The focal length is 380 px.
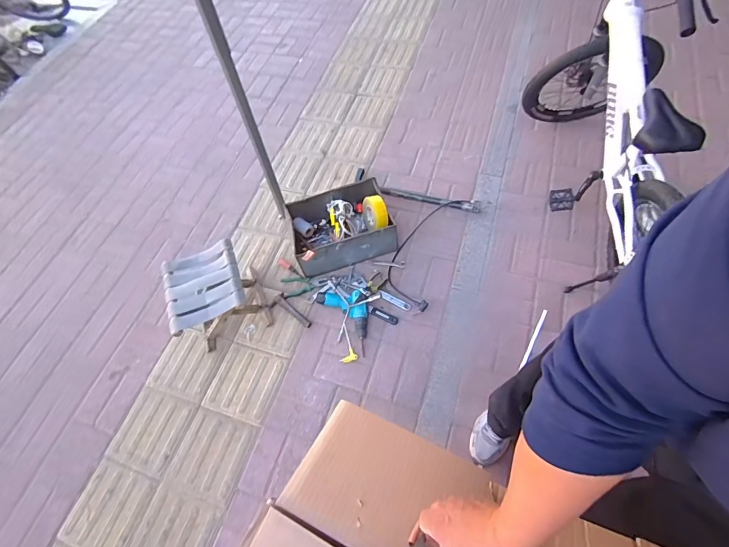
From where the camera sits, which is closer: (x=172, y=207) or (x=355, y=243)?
(x=355, y=243)

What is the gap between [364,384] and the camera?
1319mm

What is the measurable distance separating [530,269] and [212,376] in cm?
124.5

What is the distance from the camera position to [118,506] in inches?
45.23

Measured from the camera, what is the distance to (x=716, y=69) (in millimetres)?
1736

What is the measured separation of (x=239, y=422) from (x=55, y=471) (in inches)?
22.09

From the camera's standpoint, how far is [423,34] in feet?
7.12

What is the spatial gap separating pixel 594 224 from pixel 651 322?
4.870ft

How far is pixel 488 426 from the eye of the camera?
1.18m

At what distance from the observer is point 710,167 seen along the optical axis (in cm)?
161.8

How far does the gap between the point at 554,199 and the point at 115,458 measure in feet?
5.94

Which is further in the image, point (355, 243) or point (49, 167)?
point (49, 167)

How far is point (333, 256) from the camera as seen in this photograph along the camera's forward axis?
4.864ft

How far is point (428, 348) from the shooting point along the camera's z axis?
1.37 meters

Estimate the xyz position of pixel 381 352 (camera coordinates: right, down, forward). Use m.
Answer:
(0.062, 0.284, 1.376)

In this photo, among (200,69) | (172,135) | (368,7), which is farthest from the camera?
(368,7)

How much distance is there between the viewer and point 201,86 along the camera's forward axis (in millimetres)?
2085

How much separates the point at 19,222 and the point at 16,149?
22.35 inches

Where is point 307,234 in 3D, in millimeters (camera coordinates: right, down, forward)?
(-238, -163, 1588)

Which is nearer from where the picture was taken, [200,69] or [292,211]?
[292,211]

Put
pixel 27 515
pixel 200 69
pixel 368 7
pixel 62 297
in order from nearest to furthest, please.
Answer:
1. pixel 27 515
2. pixel 62 297
3. pixel 200 69
4. pixel 368 7

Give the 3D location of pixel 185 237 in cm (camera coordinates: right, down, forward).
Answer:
(-79.7, -16.2, 169.8)

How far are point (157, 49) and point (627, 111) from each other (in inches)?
99.83
